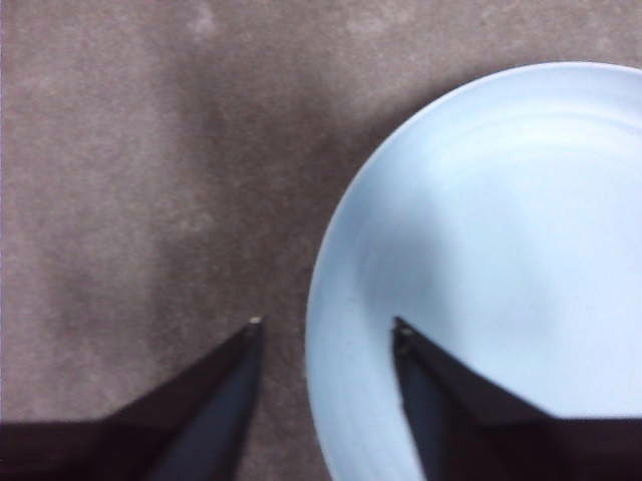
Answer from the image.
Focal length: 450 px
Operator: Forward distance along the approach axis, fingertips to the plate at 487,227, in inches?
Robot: 2.4 inches.
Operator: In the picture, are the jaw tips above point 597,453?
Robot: Yes.
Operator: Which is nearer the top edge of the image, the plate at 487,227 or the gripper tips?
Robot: The plate at 487,227.
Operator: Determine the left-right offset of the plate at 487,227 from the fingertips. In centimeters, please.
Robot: Right: 6.4 centimeters.
